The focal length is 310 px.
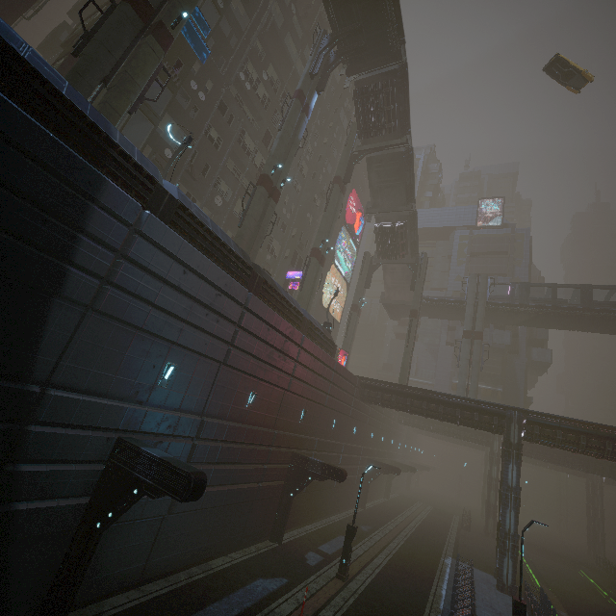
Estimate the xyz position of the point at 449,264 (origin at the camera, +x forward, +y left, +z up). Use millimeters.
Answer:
(60719, -27988, 8633)

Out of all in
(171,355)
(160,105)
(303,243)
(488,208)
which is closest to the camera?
(171,355)

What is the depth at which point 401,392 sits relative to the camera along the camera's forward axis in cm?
2797

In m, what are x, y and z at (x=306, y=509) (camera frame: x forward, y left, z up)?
(22.53, 0.11, -14.75)

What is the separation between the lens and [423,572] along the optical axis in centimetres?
2012

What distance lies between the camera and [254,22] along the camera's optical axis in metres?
29.4

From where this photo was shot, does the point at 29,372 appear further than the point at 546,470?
No

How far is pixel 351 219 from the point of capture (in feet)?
167

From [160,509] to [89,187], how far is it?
37.0 ft

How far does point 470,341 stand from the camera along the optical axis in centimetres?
3731

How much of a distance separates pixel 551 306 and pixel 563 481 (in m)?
50.0

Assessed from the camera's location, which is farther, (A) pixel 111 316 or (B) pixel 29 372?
(A) pixel 111 316

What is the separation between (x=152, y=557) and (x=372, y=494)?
3299 cm

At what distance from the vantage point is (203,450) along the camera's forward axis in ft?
43.0

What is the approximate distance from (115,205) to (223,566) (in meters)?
15.6

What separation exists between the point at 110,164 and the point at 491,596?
30.5 meters

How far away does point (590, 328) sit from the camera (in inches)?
1474

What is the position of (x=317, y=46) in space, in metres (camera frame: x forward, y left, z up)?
(26.88, -0.80, 22.80)

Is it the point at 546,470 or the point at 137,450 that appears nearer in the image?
the point at 137,450

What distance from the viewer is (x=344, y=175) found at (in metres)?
33.3

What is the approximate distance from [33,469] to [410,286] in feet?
123

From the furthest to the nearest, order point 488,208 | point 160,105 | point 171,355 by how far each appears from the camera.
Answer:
point 488,208
point 160,105
point 171,355

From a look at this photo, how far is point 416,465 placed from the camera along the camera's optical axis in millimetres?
57562
